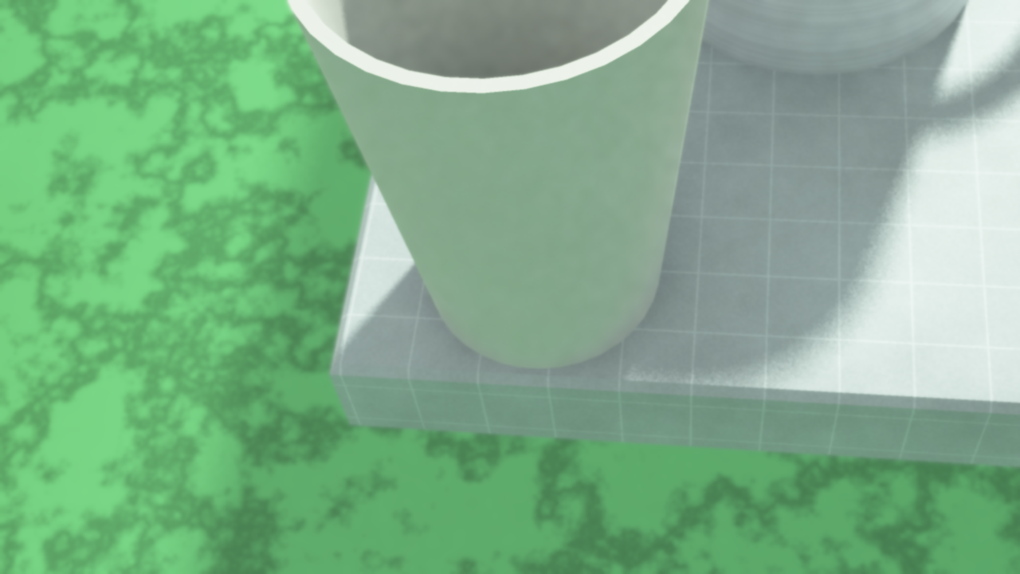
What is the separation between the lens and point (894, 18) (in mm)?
365

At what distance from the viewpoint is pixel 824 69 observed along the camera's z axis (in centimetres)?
37.8

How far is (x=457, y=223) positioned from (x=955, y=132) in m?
0.149

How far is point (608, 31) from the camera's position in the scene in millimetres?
320

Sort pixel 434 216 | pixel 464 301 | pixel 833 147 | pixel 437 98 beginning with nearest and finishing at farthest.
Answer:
pixel 437 98, pixel 434 216, pixel 464 301, pixel 833 147

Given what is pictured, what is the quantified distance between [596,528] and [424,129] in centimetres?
91.1

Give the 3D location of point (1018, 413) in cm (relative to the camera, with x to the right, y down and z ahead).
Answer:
(11.3, 2.8, 32.4)

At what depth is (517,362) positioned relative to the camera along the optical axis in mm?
338

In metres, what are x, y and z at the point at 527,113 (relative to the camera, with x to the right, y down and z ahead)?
(0.003, -0.029, 0.245)

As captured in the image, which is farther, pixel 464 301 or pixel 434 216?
pixel 464 301

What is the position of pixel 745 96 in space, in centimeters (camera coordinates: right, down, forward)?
(6.1, -4.9, 37.7)

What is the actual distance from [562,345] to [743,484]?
2.767 feet

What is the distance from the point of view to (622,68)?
244 mm

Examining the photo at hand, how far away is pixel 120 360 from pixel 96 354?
0.024 m

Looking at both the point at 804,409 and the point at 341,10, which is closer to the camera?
the point at 341,10

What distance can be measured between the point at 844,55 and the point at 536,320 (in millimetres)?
118

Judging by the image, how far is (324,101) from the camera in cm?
139.9

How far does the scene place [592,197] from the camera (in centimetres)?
27.5

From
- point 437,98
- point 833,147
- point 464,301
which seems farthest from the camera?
point 833,147

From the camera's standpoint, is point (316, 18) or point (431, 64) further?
point (431, 64)

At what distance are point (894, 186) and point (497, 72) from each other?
0.102 meters

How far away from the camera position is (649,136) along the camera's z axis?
0.270 meters

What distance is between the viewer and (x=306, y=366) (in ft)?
4.069
